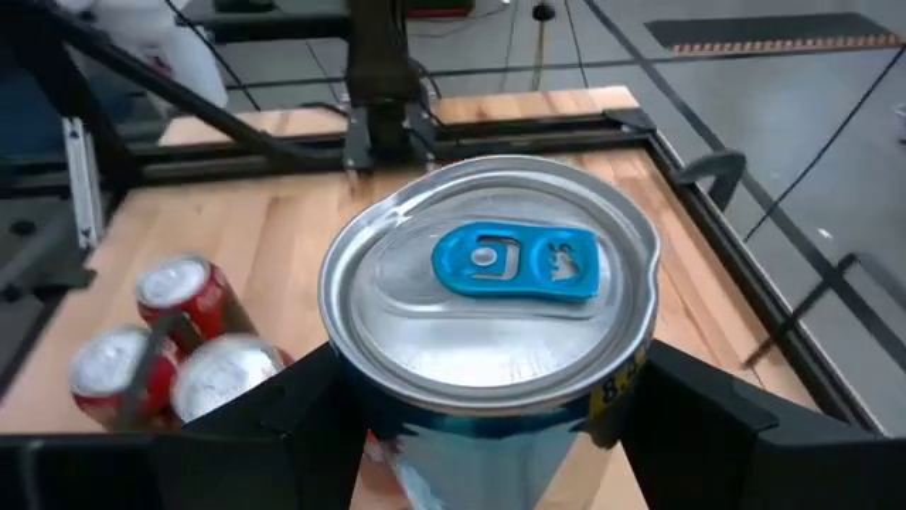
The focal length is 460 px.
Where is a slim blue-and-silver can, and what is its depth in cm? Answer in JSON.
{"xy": [489, 289], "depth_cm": 7.2}
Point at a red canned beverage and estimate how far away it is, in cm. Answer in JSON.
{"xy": [105, 361], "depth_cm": 30.2}
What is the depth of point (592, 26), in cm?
301.8
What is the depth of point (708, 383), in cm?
7.2
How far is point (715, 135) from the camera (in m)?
2.12
